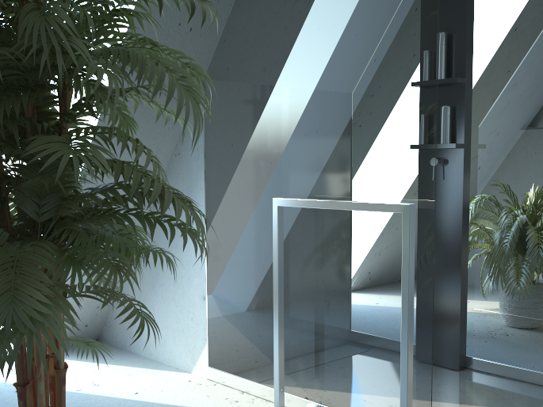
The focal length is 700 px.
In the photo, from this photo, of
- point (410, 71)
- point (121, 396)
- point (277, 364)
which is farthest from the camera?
point (121, 396)

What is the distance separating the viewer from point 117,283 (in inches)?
147

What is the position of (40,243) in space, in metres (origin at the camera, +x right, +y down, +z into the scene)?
(-0.49, 0.09, 1.50)

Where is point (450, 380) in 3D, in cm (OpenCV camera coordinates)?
(82, 81, 318)

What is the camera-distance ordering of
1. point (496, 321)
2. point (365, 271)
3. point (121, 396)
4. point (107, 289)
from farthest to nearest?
point (496, 321)
point (121, 396)
point (365, 271)
point (107, 289)

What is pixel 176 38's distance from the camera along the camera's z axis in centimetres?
292

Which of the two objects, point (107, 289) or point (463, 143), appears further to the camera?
point (463, 143)

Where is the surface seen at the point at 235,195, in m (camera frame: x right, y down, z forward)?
(-0.15, -0.03, 3.01)

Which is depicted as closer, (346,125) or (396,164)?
(396,164)

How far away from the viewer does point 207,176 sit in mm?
3147

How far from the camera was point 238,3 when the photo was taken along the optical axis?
2936mm

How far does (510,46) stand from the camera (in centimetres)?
314

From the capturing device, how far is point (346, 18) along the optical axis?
99.0 inches

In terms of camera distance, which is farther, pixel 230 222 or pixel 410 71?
pixel 230 222

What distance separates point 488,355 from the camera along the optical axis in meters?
3.27

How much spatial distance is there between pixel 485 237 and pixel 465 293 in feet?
0.93

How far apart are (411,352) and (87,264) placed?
3.67ft

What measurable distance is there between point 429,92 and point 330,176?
0.51m

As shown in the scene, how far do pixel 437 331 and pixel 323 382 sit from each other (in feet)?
3.12

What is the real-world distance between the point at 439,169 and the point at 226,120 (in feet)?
3.49

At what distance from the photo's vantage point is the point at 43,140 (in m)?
1.38

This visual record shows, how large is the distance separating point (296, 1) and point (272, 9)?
132 millimetres

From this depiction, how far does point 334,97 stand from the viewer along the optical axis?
2573 mm
